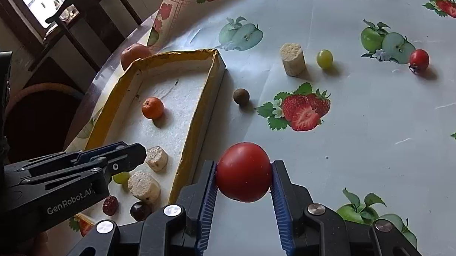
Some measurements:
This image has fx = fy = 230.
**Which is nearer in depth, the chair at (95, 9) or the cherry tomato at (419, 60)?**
cherry tomato

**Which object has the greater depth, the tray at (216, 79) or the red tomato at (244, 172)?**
tray

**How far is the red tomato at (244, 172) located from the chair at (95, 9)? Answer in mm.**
1299

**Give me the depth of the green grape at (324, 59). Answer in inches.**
11.4

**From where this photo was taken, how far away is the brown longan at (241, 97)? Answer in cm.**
29.6

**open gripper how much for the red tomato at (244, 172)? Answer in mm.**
28

